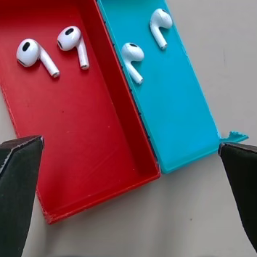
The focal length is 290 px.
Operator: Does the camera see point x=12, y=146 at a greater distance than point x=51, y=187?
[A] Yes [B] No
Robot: B
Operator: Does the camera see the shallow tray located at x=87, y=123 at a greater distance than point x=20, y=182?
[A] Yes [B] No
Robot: A
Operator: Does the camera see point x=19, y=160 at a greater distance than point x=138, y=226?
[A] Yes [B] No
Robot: B
